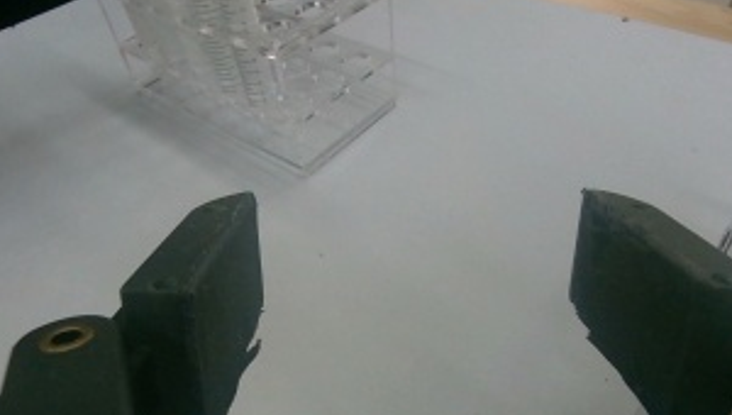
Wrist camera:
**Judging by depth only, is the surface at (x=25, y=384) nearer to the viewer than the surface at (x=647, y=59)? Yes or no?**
Yes.

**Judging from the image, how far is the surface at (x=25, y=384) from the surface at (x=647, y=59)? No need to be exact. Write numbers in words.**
Thirty-seven centimetres.

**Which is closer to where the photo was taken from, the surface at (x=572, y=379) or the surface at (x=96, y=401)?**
The surface at (x=96, y=401).

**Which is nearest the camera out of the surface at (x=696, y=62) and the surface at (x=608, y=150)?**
The surface at (x=608, y=150).

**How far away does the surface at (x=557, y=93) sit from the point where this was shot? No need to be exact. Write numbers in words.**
Thirty-two centimetres.

